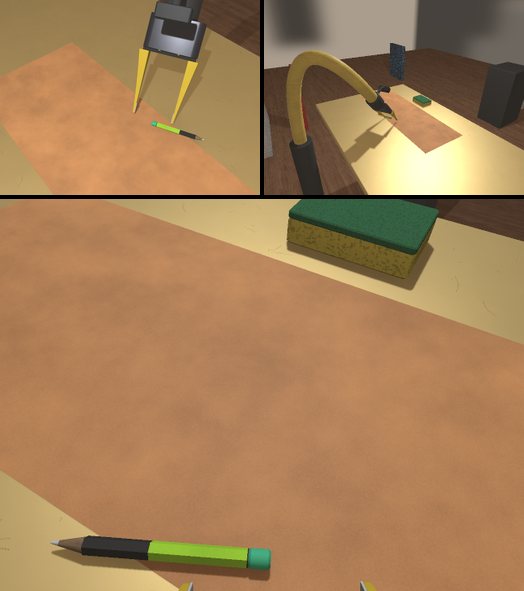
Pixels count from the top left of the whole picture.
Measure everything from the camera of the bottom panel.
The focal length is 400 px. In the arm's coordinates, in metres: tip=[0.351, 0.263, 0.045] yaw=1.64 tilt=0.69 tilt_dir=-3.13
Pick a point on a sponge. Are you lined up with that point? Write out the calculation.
Sponge: at (364, 231)
Spot straight below the gripper: (275, 590)
Error right in the image ≈ 0.072 m
Error up in the image ≈ 0.241 m
Image right, in the arm's axes = (cos(yaw), sin(yaw)) = (cos(1.64), sin(1.64)) = (-0.069, 0.998)
Image up, in the arm's axes = (-sin(yaw), cos(yaw)) = (-0.998, -0.069)
Move = error right × image right + error up × image up = 0.072 × (-0.069, 0.998) + 0.241 × (-0.998, -0.069) = (-0.245, 0.055) m
Goal = tip + move = (0.351, 0.263) + (-0.245, 0.055) = (0.106, 0.318) m
Distance to move = √((-0.245)² + 0.055²) = 0.251 m
Lined up (within 0.02 m)? 0.251 ≥ 0.02, so no
